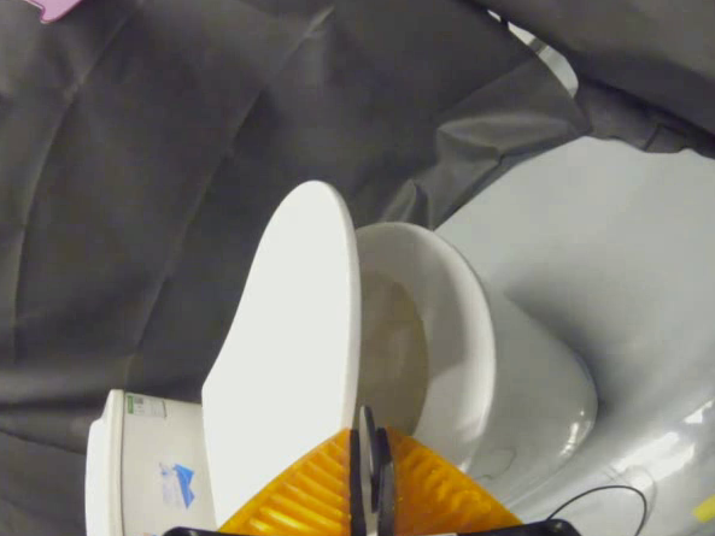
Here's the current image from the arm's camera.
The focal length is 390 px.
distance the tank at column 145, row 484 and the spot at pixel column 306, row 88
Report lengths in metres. 0.859 m.
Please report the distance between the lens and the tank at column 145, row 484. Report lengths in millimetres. 385 mm.
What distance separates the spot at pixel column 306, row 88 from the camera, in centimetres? 72.7 cm.
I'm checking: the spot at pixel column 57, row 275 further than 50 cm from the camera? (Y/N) Y.
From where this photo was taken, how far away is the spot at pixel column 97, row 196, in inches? 28.0 in.
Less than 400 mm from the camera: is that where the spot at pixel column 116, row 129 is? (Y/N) N.
